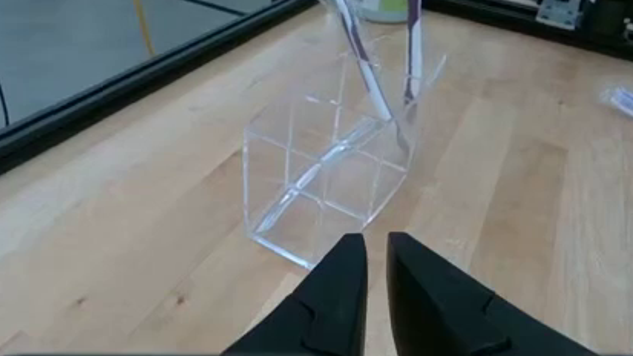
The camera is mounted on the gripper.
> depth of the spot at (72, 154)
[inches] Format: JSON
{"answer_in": 14.1}
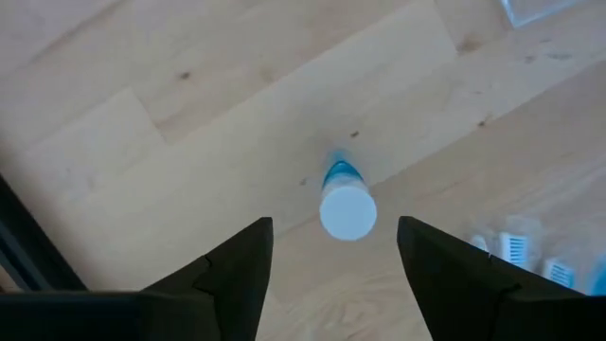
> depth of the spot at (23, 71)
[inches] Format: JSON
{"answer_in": 7.9}
